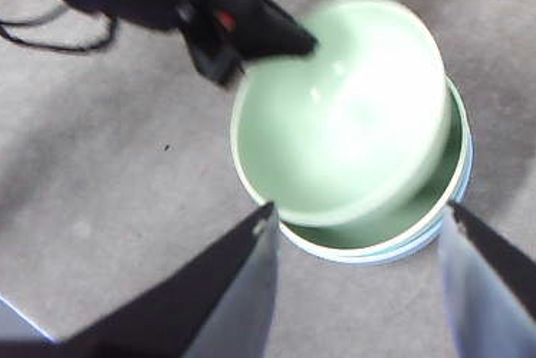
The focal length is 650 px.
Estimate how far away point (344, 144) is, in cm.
38.0
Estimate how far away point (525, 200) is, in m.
0.419
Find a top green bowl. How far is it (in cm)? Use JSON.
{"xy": [339, 130], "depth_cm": 38.4}
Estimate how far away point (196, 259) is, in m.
0.101
